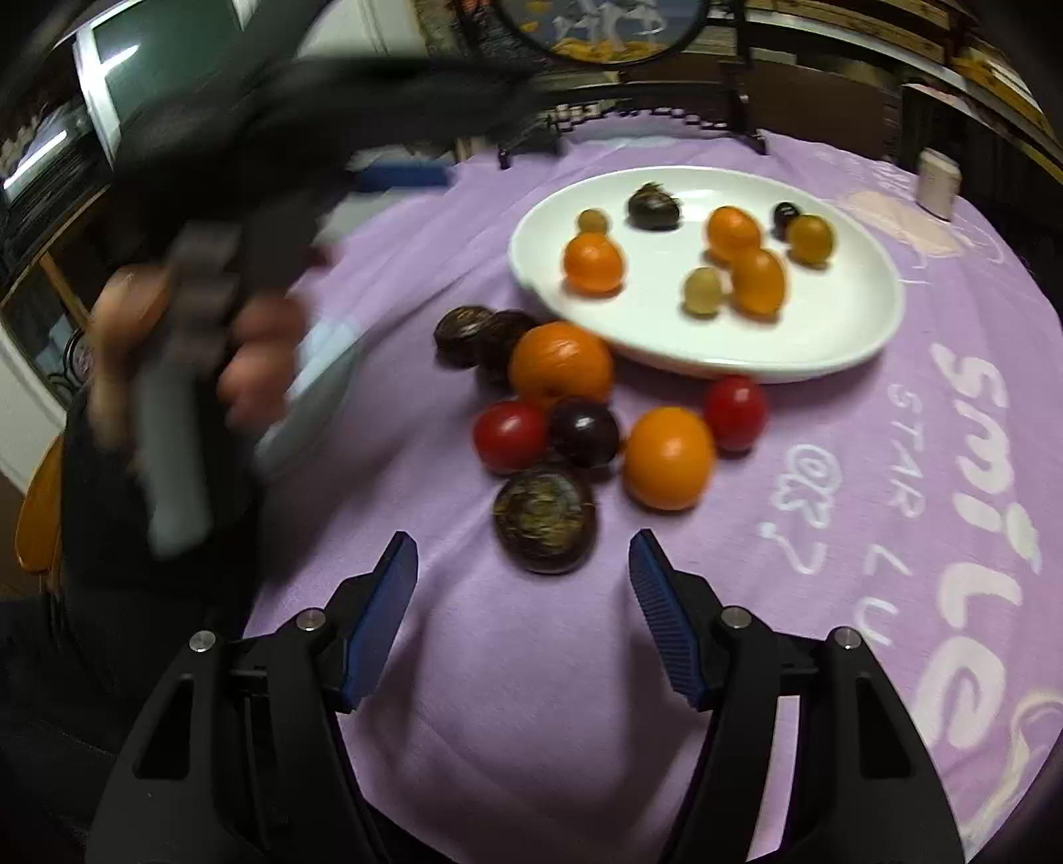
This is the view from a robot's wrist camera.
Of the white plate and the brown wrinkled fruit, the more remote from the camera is the white plate.
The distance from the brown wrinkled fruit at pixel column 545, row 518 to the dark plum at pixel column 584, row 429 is 3.5 centimetres.
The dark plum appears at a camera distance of 14.7 centimetres.
